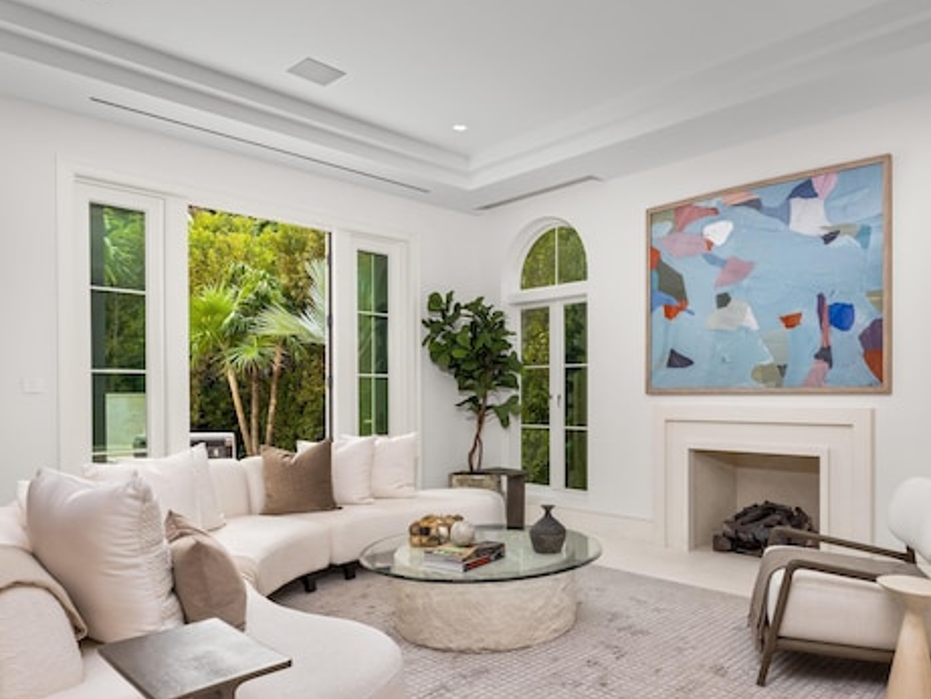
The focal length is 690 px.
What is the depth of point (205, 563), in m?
2.109
